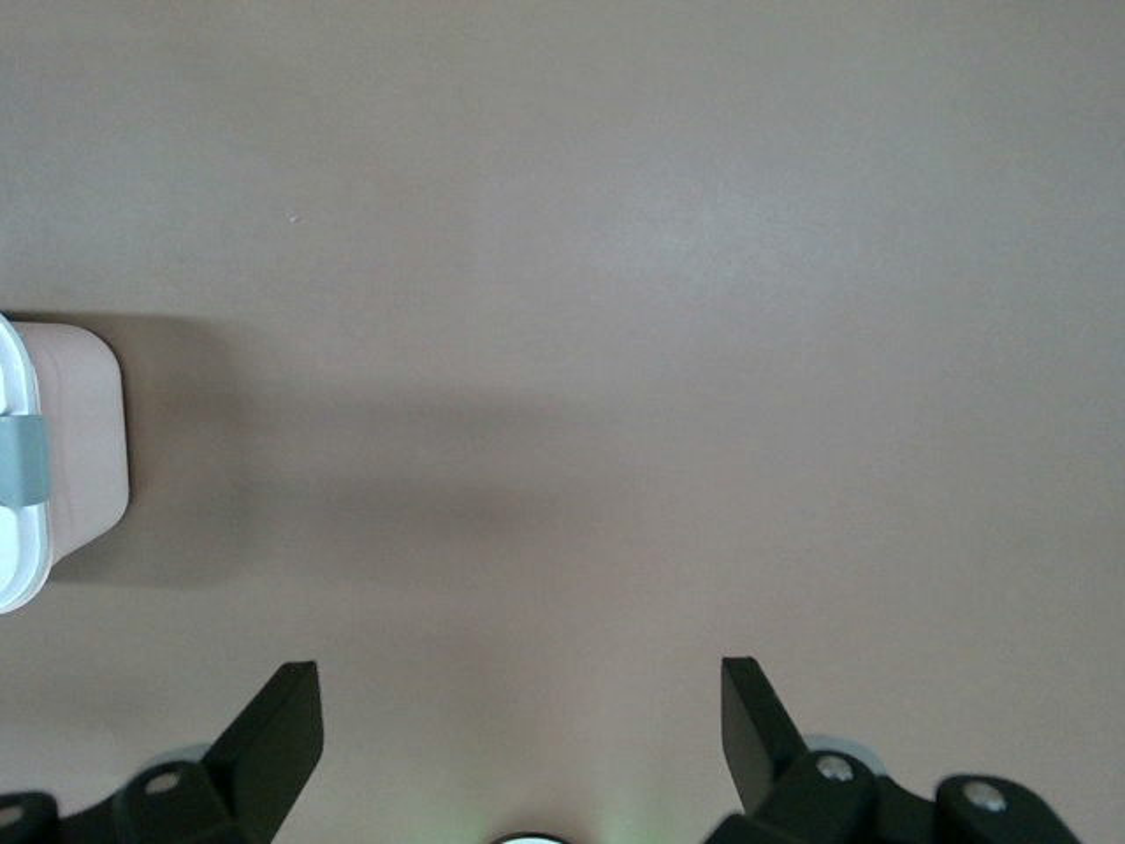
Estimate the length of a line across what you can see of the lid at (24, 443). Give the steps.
Actual size: about 19.1 cm
Edges: (24, 349), (24, 602)
Apparent size = 602 - 349 = 253 px
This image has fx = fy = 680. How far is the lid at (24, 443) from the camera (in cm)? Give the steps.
Distance = focal length * actual size / apparent size = 680 * 19.1 / 253 = 51.3 cm
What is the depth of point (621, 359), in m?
0.60
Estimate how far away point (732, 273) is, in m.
0.59
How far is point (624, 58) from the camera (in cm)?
55.9
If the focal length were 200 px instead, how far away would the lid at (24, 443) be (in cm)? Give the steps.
Distance = focal length * actual size / apparent size = 200 * 19.1 / 253 = 15.1 cm
